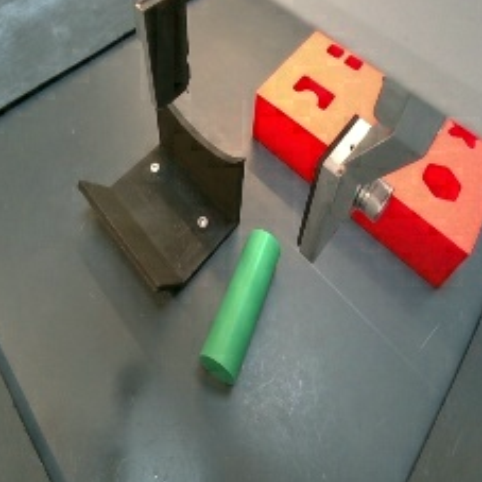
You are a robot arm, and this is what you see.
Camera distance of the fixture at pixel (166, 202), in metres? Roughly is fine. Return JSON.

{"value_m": 0.34}

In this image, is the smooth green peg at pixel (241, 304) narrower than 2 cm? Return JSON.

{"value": false}

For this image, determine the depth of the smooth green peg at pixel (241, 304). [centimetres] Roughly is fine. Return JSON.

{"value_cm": 27}

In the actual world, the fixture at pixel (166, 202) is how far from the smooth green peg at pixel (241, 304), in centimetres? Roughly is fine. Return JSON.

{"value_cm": 12}

